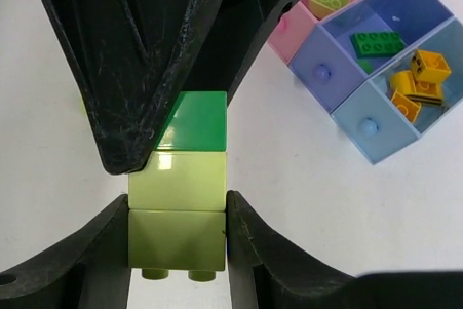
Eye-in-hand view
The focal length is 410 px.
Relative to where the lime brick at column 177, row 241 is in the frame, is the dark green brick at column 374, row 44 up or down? Up.
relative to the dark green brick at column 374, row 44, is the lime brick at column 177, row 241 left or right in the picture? Left.
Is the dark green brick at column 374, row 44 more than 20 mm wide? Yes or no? Yes.
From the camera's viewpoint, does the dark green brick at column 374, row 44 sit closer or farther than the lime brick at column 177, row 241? Farther.
